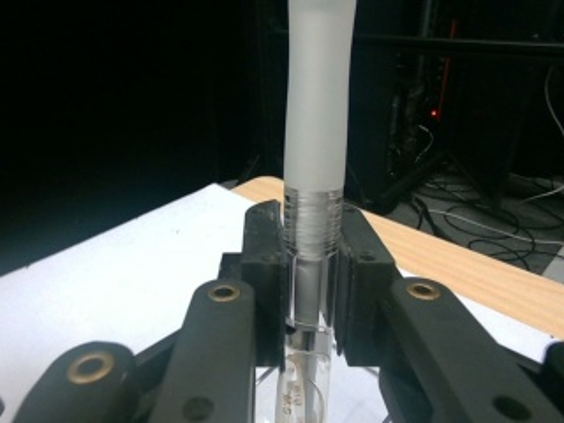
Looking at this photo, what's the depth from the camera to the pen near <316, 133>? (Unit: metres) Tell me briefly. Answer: Estimated at 0.08 m.
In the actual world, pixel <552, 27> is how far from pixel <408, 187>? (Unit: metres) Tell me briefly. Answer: Roughly 0.74 m in a straight line.
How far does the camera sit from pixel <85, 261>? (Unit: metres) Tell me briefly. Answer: 0.38 m from the camera.
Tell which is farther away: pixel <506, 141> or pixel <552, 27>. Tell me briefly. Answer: Pixel <506, 141>, it's more distant.
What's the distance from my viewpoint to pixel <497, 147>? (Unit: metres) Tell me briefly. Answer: Looks like 1.48 m.
